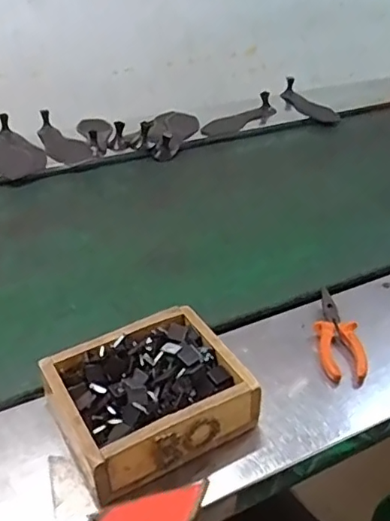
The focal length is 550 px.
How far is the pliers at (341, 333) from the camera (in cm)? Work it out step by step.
Edge pixels: (327, 288), (356, 383)
Real size across the line of sight ≈ 12.3 cm
Size in the image = sqrt((356 - 327)^2 + (383 - 288)^2) = 99 px
Depth = focal length * real size / size in the image = 550 * 12.3 / 99 = 68.3 cm
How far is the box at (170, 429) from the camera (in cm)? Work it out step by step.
Edge pixels: (64, 440), (235, 355)
Real size across the line of sight ≈ 19.7 cm
Size in the image = sqrt((235 - 64)^2 + (440 - 355)^2) = 191 px
Depth = focal length * real size / size in the image = 550 * 19.7 / 191 = 56.7 cm
